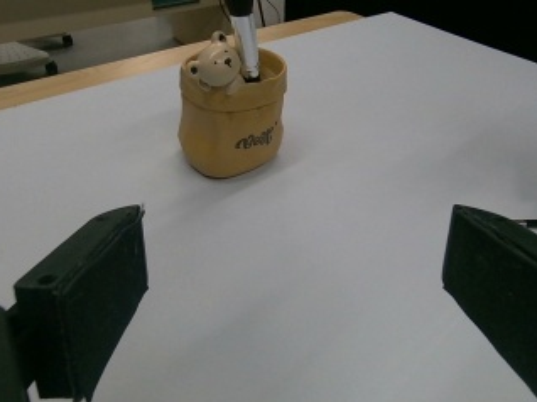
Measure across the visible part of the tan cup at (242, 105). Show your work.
True size ~ 7.5 cm
Endpoints: (180, 104), (282, 107)
Size in the image = sqrt((282 - 180)**2 + (107 - 104)**2) = 102 px
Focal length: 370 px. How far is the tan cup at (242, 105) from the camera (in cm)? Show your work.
Depth = focal length * true size / size in the image = 370 * 7.5 / 102 = 27.2 cm
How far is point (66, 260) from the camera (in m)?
0.07
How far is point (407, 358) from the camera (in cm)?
19.3
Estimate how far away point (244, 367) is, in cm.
18.7
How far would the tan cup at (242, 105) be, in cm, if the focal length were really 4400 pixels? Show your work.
Depth = focal length * true size / size in the image = 4400 * 7.5 / 102 = 323.5 cm
